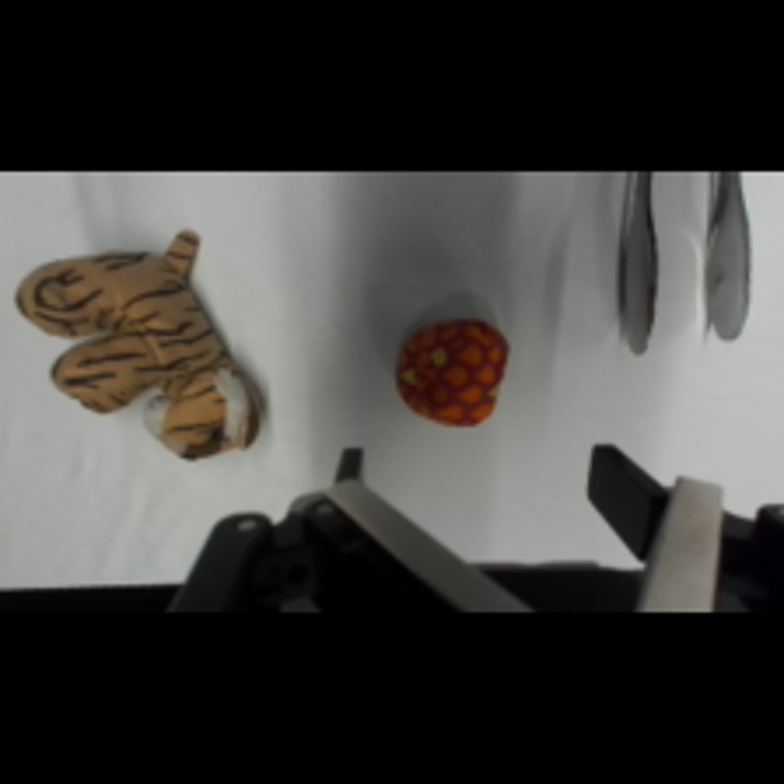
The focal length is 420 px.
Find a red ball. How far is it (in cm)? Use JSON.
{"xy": [453, 372], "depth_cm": 24.1}
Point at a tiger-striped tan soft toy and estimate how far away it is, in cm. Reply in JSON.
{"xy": [141, 344], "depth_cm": 21.9}
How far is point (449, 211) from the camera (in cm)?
26.0
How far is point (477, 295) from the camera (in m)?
0.276
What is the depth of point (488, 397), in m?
0.247
